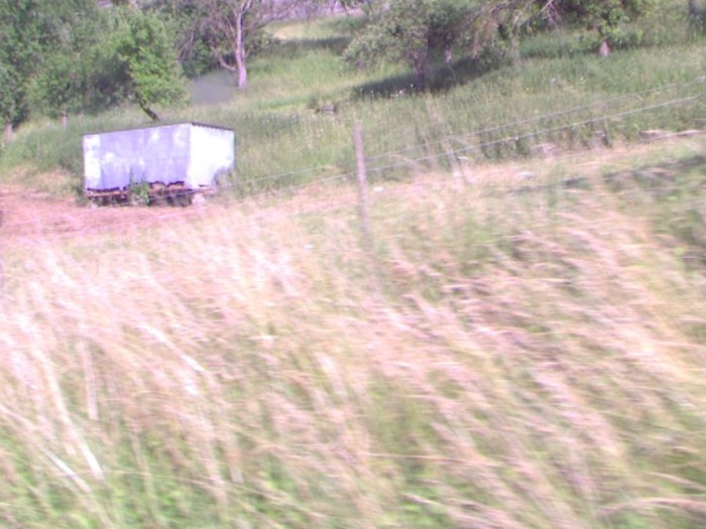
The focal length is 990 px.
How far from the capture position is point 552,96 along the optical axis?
2986cm

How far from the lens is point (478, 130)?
2958cm

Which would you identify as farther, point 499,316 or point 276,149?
point 276,149

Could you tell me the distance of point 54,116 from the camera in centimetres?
5052

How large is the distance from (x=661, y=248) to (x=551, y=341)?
0.82m

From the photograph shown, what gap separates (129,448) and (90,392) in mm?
972

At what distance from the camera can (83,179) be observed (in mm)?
39829

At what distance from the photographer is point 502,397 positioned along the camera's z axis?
4040 mm

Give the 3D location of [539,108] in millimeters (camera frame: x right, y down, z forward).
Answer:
(5317, -4268, 27811)

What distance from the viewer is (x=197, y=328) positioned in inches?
241

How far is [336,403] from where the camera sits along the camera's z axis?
445 cm

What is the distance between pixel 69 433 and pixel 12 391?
762 millimetres

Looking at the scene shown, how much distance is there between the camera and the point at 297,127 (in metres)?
37.6

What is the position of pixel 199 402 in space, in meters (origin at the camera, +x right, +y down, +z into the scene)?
(-0.74, 0.65, 4.94)

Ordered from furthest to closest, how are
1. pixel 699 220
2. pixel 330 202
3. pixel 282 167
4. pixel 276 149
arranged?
1. pixel 276 149
2. pixel 282 167
3. pixel 330 202
4. pixel 699 220

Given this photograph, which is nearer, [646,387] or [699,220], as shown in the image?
[646,387]

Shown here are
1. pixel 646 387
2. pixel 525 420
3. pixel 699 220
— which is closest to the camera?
pixel 525 420

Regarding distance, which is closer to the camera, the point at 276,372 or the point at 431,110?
the point at 276,372

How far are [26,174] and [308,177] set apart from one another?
1475cm

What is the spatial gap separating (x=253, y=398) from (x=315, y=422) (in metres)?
1.12

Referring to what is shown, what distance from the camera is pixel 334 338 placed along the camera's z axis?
5.37 meters

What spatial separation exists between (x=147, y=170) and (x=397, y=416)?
29623mm

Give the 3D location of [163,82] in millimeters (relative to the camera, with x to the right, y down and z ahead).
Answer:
(-8290, -7779, 45429)
